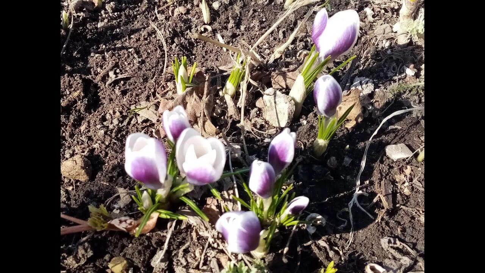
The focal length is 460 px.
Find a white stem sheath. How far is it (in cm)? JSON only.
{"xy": [298, 94], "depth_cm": 36.4}
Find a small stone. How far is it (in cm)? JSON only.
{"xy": [280, 108], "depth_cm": 36.9}
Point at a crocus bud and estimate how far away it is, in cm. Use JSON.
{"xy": [145, 160], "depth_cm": 26.6}
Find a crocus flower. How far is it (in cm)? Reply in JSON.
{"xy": [200, 157], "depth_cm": 26.8}
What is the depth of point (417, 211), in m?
0.337
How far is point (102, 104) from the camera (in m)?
0.379
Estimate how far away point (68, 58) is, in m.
0.400
